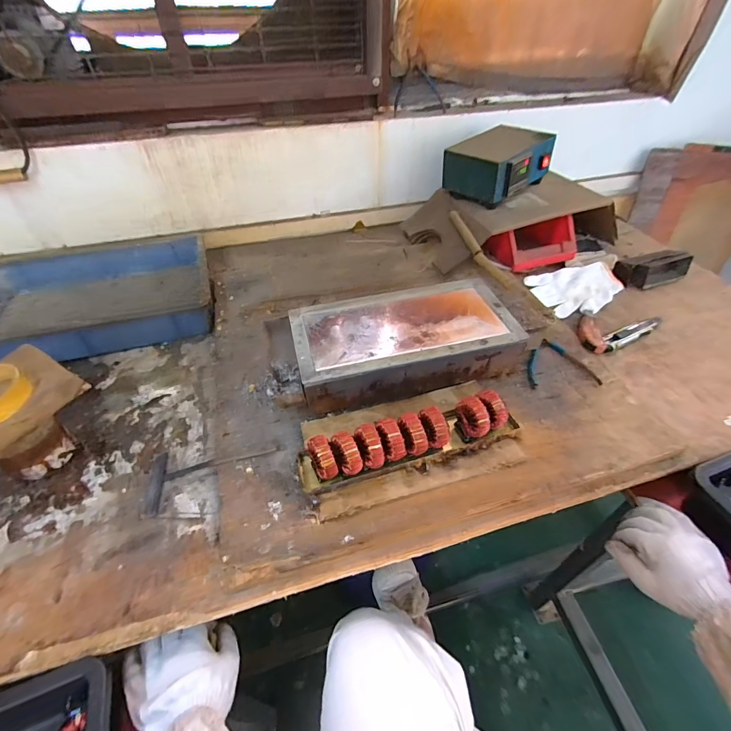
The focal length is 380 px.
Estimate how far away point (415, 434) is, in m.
0.481
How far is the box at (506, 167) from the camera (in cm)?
86.4
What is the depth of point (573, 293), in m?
0.791
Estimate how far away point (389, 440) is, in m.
0.476
